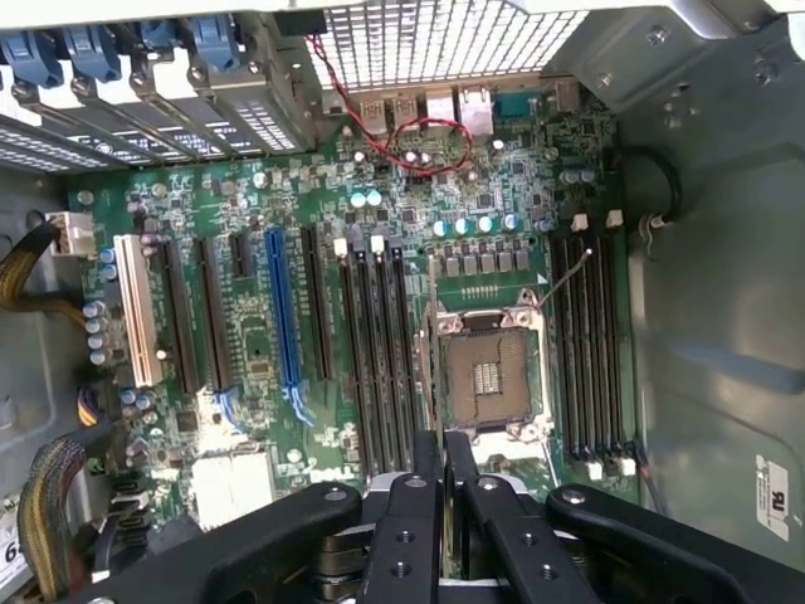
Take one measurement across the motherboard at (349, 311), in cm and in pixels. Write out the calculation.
Real size ~ 32.0 cm
Edges: (87, 329), (627, 292)
Size in pixels = sqrt((627 - 87)**2 + (329 - 292)**2) = 541 px
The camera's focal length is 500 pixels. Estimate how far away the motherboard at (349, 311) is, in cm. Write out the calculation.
Depth = focal length * real size / size in pixels = 500 * 32.0 / 541 = 29.6 cm
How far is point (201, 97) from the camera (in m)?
0.185
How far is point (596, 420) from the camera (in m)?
0.305
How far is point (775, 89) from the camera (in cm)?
16.8
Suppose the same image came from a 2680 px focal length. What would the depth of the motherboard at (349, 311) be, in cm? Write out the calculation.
Depth = focal length * real size / size in pixels = 2680 * 32.0 / 541 = 158.5 cm
